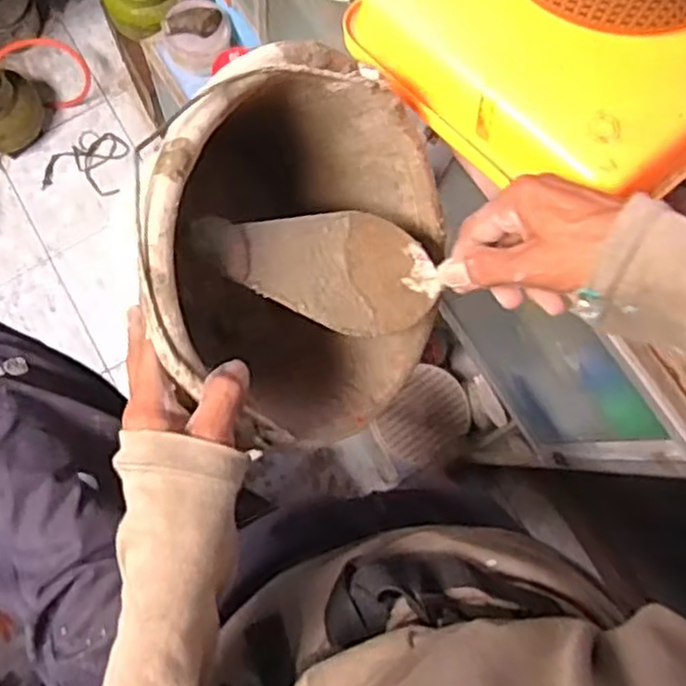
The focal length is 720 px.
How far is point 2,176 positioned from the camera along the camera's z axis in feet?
7.412

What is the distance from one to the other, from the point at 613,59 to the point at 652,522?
5.429ft

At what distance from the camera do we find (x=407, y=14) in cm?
51.4

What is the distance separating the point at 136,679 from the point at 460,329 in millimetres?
649

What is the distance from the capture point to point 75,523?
0.517 meters

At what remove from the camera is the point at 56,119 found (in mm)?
2300

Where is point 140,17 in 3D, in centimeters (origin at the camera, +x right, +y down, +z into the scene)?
(-53.9, -86.3, 175.8)

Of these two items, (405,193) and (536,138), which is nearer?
(536,138)

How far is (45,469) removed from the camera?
523 millimetres

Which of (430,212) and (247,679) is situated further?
(430,212)

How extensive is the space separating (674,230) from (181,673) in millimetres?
322

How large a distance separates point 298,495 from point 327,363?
1.086 ft

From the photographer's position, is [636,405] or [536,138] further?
[636,405]

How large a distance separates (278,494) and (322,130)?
1.646ft

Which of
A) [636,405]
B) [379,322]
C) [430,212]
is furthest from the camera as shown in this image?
[636,405]

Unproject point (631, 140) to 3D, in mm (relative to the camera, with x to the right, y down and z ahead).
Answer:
(187, -135, 475)

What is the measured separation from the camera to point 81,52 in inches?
91.53

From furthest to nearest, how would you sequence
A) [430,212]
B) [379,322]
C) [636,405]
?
[636,405]
[430,212]
[379,322]

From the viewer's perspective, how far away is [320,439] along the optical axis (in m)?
0.476

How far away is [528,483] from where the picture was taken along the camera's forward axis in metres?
2.137

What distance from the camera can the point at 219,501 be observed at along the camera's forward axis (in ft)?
1.234

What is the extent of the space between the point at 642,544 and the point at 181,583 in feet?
6.044

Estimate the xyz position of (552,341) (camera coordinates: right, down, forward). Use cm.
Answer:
(19.6, -0.9, 72.8)
